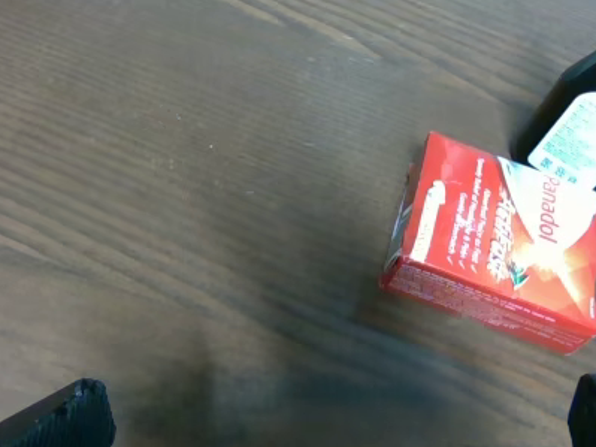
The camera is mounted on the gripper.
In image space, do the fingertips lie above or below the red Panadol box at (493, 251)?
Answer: below
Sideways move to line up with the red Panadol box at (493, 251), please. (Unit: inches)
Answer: right by 2.6 inches
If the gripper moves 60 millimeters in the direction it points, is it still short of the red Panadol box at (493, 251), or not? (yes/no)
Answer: yes
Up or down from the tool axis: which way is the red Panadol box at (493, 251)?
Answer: down
